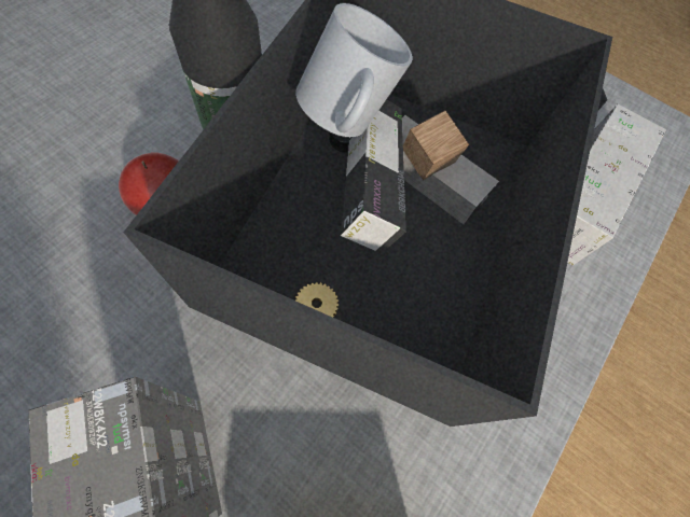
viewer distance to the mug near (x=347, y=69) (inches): 13.4
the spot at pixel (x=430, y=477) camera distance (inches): 15.2
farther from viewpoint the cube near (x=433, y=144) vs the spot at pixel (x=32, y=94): spot at pixel (x=32, y=94)
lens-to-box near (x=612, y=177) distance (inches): 18.3
